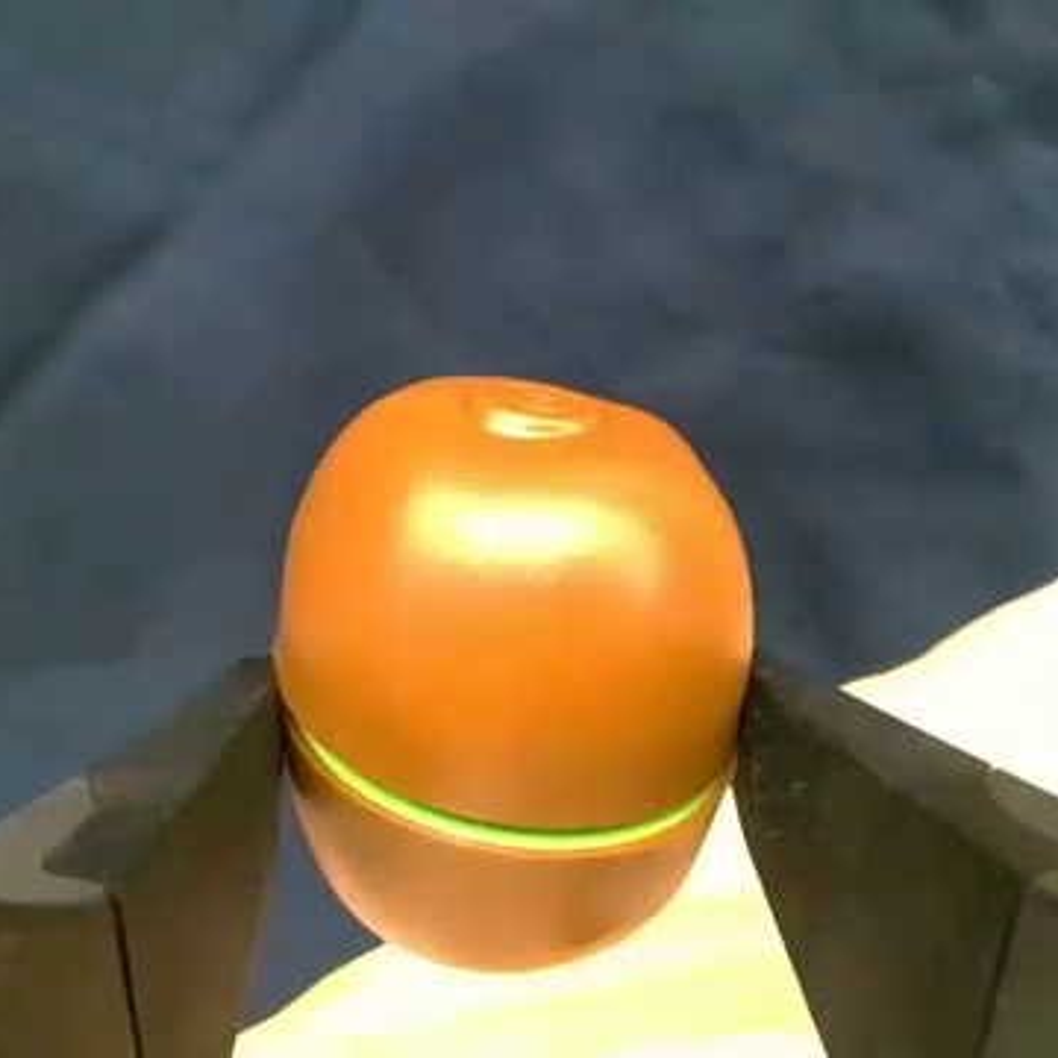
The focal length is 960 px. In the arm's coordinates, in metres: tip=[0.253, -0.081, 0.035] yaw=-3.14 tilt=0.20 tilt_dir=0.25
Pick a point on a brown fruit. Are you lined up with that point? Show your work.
Brown fruit: at (515, 662)
Going straight down, the gripper lands at: (520, 692)
Error right in the image ≈ 0.001 m
Error up in the image ≈ 0.017 m
Image right, in the arm's axes = (cos(yaw), sin(yaw)) = (cos(-3.14), sin(-3.14)) = (-1.000, -0.002)
Image up, in the arm's axes = (-sin(yaw), cos(yaw)) = (0.002, -1.000)
Move = error right × image right + error up × image up = 0.001 × (-1.000, -0.002) + 0.017 × (0.002, -1.000) = (-0.001, -0.017) m
New position = tip + move = (0.253, -0.081) + (-0.001, -0.017) = (0.252, -0.098) m
Distance to move = √((-0.001)² + (-0.017)²) = 0.017 m
Lined up (within 0.02 m)? 0.017 < 0.02, so yes
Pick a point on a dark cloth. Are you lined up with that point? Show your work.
Dark cloth: at (348, 265)
Going straight down, the gripper lands at: (520, 692)
Error right in the image ≈ -0.029 m
Error up in the image ≈ 0.042 m
Image right, in the arm's axes = (cos(yaw), sin(yaw)) = (cos(-3.14), sin(-3.14)) = (-1.000, -0.002)
Image up, in the arm's axes = (-sin(yaw), cos(yaw)) = (0.002, -1.000)
Move = error right × image right + error up × image up = -0.029 × (-1.000, -0.002) + 0.042 × (0.002, -1.000) = (0.029, -0.042) m
New position = tip + move = (0.253, -0.081) + (0.029, -0.042) = (0.282, -0.123) m
Distance to move = √(0.029² + (-0.042)²) = 0.051 m
Lined up (within 0.02 m)? 0.051 ≥ 0.02, so no
